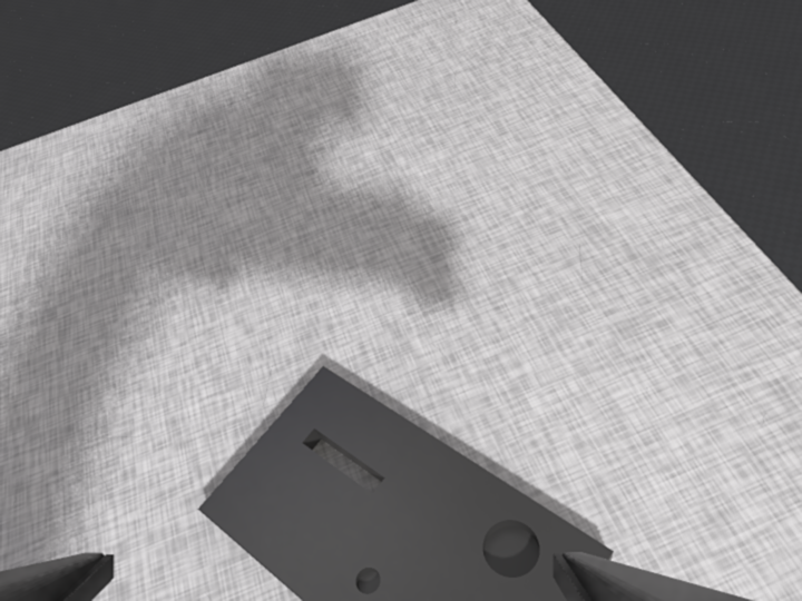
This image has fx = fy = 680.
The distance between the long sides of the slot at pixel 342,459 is 0.8 centimetres.
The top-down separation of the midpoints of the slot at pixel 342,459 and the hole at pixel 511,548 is 7.7 centimetres.
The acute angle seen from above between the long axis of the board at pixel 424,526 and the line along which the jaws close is 38°.
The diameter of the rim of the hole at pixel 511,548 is 2.1 centimetres.
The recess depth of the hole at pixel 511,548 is 0.8 centimetres.
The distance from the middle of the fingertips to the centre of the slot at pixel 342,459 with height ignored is 8.4 centimetres.
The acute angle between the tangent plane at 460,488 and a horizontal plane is 0°.
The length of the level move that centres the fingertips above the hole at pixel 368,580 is 3.5 centimetres.
